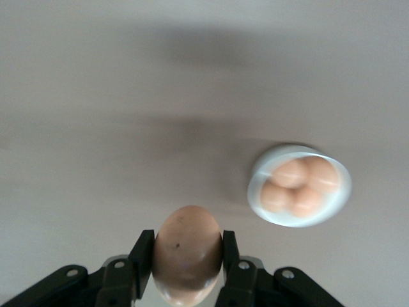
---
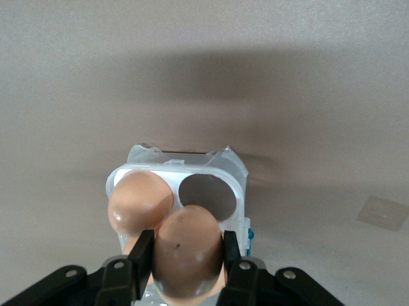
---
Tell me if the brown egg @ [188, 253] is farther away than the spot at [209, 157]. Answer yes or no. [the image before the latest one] no
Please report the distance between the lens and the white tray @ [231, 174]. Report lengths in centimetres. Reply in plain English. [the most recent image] Looks like 16.4 centimetres.
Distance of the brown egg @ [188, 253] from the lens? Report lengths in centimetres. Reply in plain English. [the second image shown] The brown egg @ [188, 253] sits about 12.8 centimetres away.
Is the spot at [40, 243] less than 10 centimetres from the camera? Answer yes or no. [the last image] no
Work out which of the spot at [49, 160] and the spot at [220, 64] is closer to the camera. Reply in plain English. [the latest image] The spot at [220, 64].
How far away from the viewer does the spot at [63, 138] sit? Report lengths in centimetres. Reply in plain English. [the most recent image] I'd estimate 22.3 centimetres.
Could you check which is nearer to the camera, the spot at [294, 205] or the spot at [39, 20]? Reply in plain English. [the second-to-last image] The closer one is the spot at [39, 20].
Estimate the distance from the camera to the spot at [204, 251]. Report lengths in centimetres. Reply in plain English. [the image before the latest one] The depth is 13.5 centimetres.
